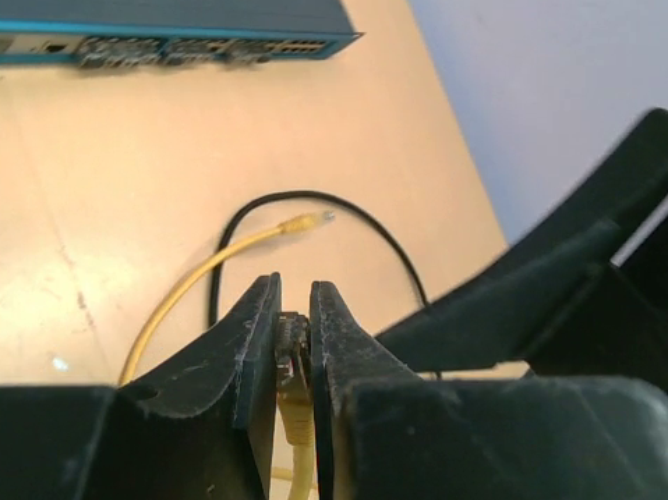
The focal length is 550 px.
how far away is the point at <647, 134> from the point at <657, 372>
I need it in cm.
7.4 cm
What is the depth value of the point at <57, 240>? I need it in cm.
I'd say 30.4 cm.
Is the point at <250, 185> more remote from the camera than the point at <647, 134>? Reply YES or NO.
YES
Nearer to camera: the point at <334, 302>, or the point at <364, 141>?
The point at <334, 302>, by the look of it.
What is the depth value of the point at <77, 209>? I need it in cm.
It's roughly 31.8 cm from the lens.
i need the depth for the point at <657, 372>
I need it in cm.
17.3 cm, roughly.
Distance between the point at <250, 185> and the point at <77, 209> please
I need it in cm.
It comes to 14.4 cm.
